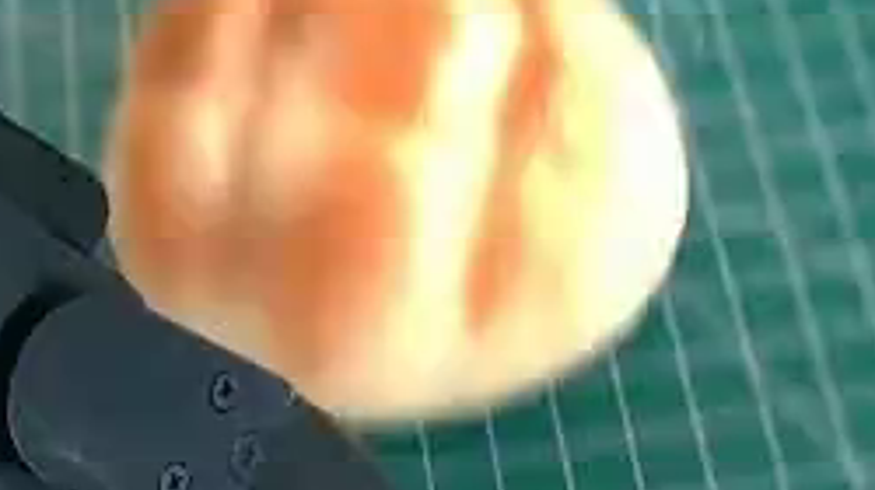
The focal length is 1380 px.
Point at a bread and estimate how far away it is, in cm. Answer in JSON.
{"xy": [400, 176], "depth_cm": 16.1}
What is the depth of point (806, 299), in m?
0.202
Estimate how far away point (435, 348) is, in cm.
16.4
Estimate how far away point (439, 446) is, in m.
0.198
